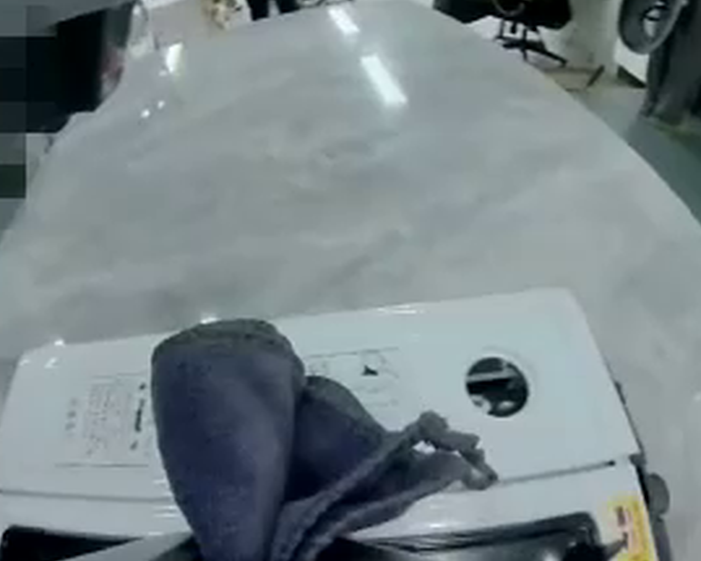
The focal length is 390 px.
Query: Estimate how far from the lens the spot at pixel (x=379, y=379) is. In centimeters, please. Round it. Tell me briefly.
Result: About 14 cm.
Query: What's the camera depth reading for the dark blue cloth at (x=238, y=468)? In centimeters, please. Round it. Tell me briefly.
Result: Depth: 8 cm.
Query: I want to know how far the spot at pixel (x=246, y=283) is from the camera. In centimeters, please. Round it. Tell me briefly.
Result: It's 28 cm away.
